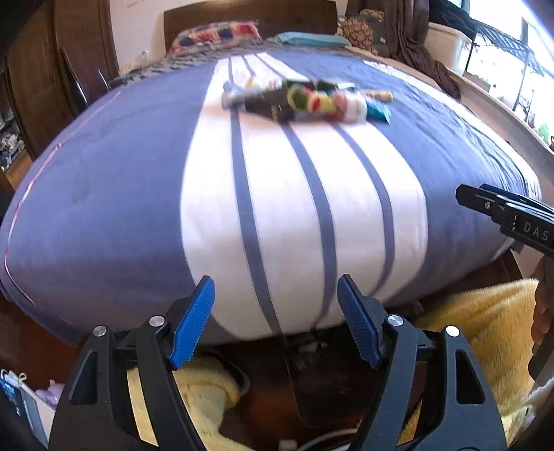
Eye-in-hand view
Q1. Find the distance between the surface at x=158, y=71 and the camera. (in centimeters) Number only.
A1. 72

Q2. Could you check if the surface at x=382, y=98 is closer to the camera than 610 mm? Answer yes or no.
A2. Yes

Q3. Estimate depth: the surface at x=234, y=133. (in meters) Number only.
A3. 0.20

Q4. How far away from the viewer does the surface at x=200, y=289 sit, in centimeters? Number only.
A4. 9

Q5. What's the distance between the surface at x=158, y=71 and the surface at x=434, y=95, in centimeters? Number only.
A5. 118

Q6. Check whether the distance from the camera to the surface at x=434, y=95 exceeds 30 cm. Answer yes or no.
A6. Yes

